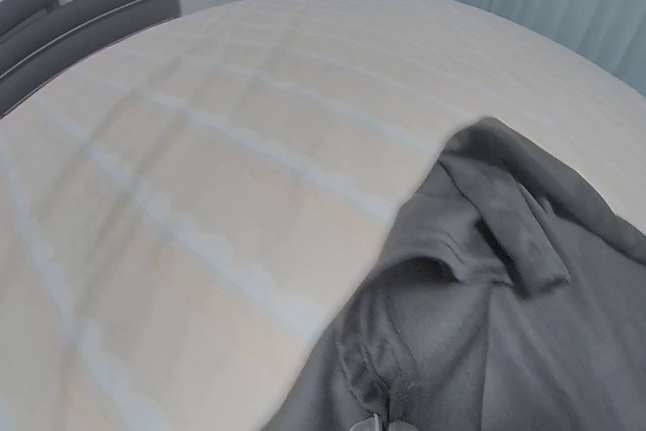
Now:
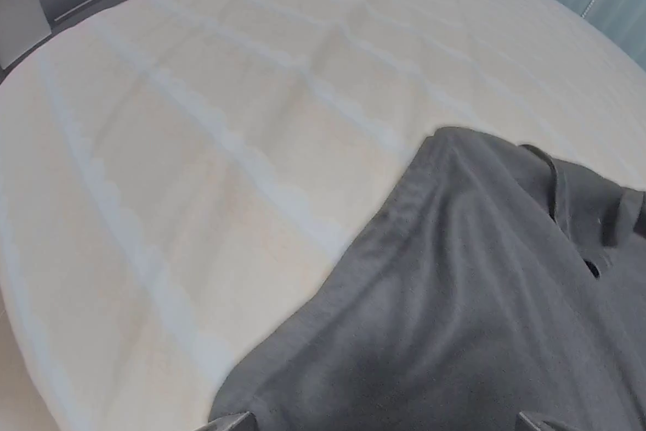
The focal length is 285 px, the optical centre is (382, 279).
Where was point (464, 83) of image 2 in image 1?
[235, 96]
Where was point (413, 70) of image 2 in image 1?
[183, 103]
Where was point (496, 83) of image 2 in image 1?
[279, 83]
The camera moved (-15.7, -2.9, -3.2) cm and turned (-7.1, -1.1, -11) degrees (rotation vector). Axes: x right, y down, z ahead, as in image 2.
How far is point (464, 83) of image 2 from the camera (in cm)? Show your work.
In image 1: (235, 96)
Lens distortion: too large to triangulate
Estimated depth: about 21.0 cm
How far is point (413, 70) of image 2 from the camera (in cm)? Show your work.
In image 1: (183, 103)
Lens distortion: too large to triangulate
Estimated depth: about 20.0 cm
